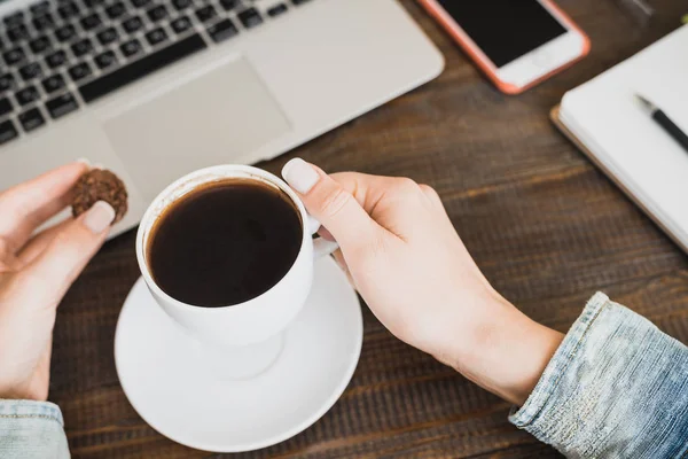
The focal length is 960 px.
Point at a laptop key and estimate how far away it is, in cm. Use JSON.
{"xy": [141, 68], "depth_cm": 64.2}
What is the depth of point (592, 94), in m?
0.611
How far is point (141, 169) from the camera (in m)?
0.619
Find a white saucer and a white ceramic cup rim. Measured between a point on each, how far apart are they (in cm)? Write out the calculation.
White saucer: at (239, 402), depth ≈ 53.0 cm
White ceramic cup rim: at (192, 186), depth ≈ 50.3 cm
Gap across the image ≈ 12.0 cm
Depth gap = 53.0 - 50.3 = 2.7 cm
Distance = √(gap across the image² + depth gap²) = √(12.0² + 2.7²) = 12.3 cm
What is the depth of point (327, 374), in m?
0.529
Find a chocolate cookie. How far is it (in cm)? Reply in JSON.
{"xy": [100, 192], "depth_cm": 54.5}
